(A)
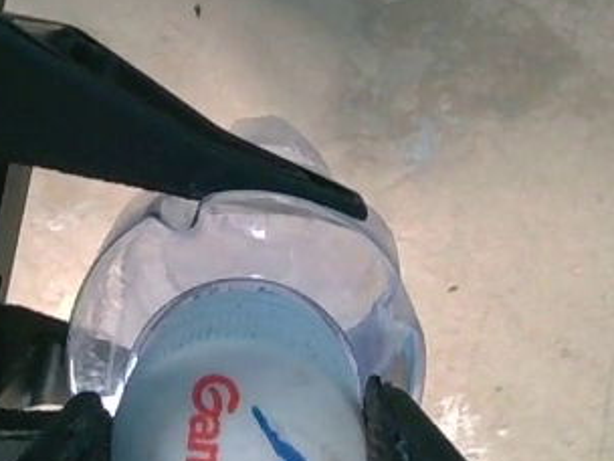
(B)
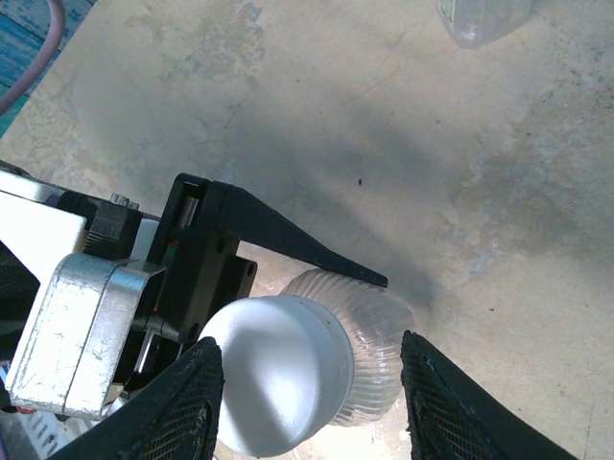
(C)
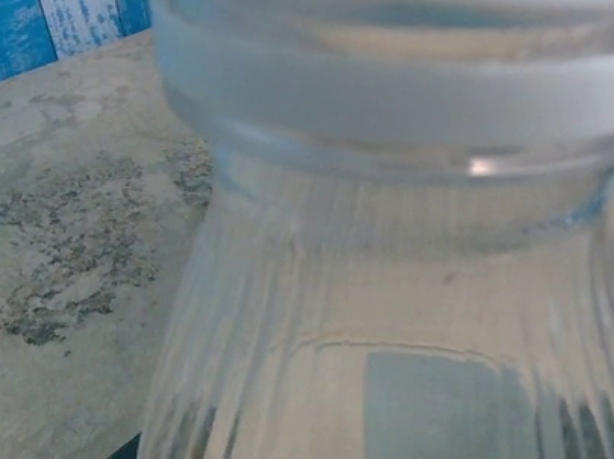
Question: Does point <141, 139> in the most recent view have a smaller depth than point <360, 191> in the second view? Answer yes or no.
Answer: No

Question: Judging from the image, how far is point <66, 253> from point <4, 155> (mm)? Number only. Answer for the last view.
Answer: 155

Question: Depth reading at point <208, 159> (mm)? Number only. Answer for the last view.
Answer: 439

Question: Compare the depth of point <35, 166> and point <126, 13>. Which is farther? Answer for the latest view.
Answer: point <126, 13>

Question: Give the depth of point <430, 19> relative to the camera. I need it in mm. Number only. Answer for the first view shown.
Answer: 313

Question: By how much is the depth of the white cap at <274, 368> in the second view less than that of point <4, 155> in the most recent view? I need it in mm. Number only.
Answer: 364

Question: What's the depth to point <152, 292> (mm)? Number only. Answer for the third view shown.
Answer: 316

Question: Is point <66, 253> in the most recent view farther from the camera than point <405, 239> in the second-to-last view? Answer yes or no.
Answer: Yes

